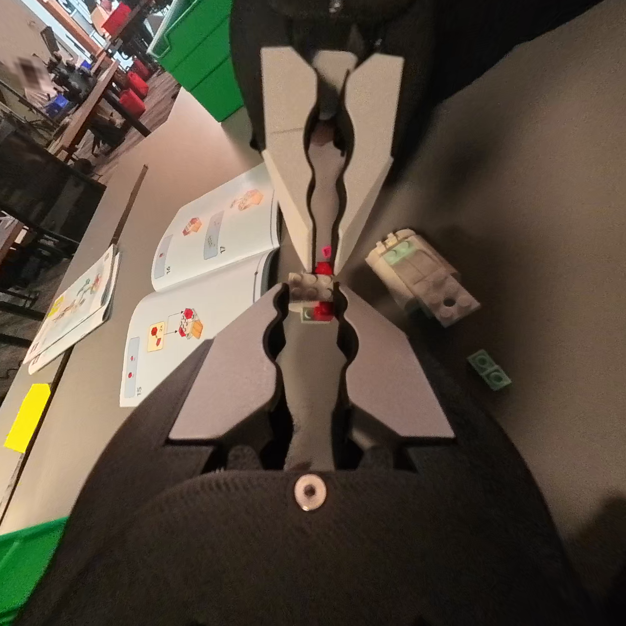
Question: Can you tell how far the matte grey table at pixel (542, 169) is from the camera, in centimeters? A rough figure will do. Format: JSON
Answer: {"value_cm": 14}

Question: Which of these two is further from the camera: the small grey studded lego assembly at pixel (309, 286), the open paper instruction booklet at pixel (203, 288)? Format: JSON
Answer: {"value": "open paper instruction booklet"}

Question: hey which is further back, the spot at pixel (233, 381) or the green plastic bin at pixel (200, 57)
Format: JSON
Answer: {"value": "green plastic bin at pixel (200, 57)"}

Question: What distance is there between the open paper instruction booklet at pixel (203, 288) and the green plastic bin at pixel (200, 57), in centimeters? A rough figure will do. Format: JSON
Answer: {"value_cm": 30}

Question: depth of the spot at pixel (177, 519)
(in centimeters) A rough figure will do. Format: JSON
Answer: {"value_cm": 5}

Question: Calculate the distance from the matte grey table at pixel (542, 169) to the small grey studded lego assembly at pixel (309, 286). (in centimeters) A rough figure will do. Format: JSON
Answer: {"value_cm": 14}

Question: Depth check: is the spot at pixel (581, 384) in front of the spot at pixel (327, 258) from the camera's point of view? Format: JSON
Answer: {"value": true}

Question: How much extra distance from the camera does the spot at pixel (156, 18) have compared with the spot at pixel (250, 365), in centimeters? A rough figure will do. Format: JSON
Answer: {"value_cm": 281}

